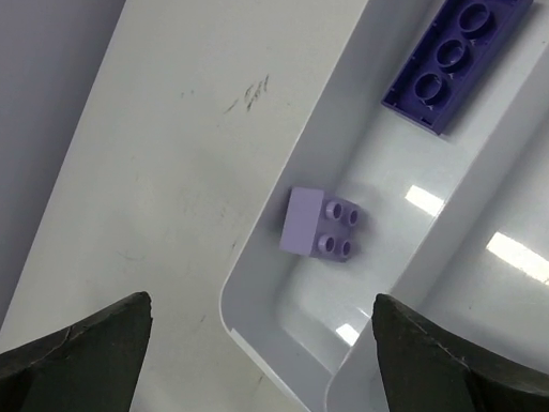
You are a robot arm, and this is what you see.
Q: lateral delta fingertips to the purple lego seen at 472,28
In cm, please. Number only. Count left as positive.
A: -9.0
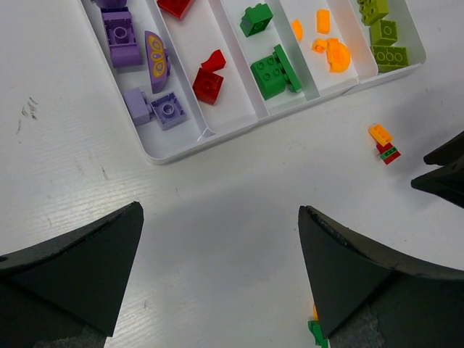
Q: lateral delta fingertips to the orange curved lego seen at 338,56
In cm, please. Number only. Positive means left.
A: -16.0
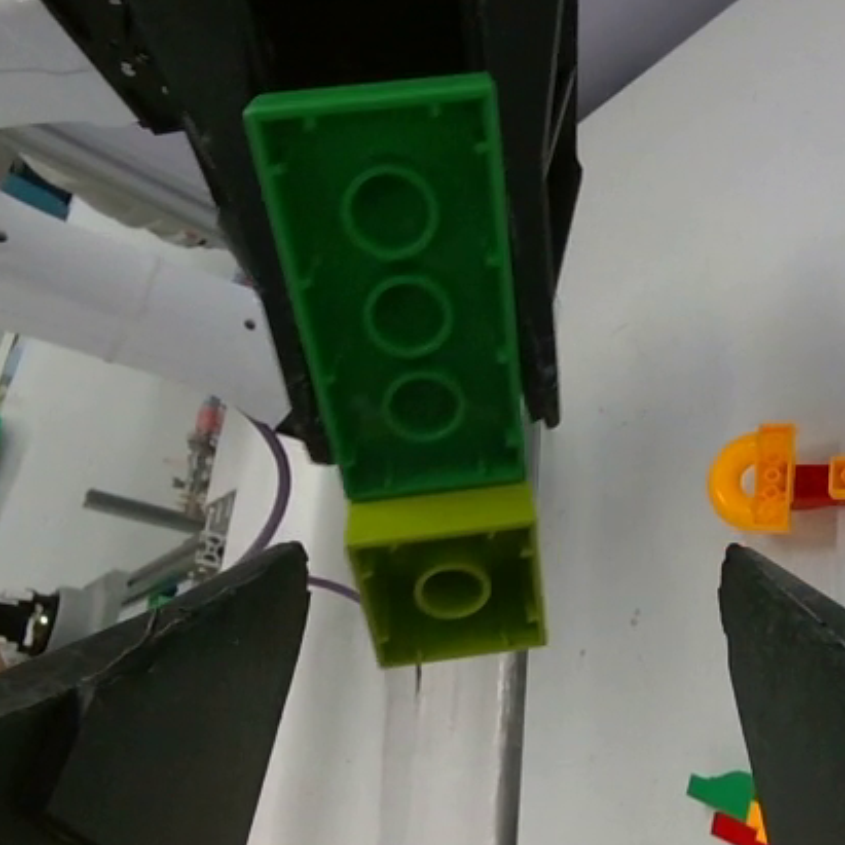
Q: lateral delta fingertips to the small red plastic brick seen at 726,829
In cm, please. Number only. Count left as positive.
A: -8.1
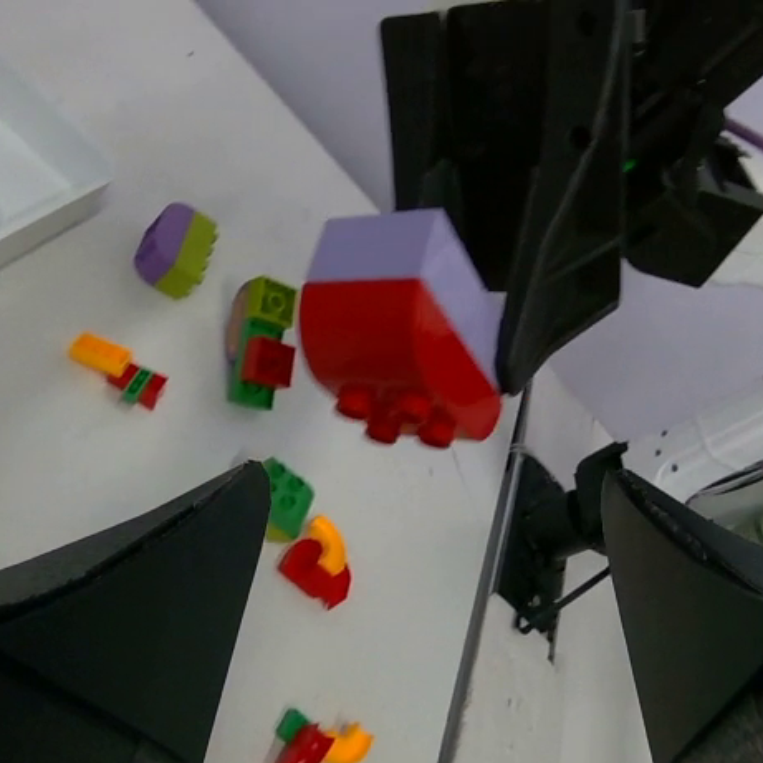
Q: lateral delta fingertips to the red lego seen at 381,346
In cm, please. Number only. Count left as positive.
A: +1.2
